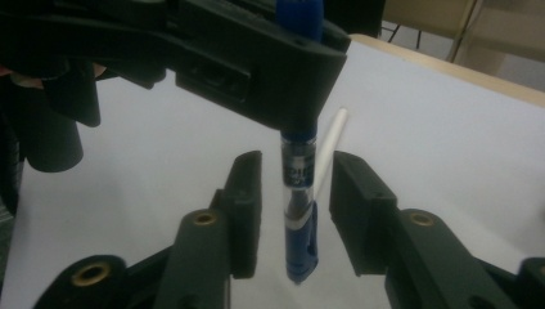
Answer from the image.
[INFO] larger camera distance the spot at x=345, y=281 or the spot at x=143, y=219: the spot at x=143, y=219
[INFO] the spot at x=525, y=188 camera range: 22 centimeters
[INFO] the spot at x=455, y=224 camera depth: 19 centimeters
[INFO] the spot at x=165, y=188 depth from viewpoint: 24 centimeters
[INFO] depth reading for the spot at x=348, y=71: 40 centimeters
[INFO] estimated 3D distance, the spot at x=345, y=281 to the spot at x=455, y=224: 9 centimeters
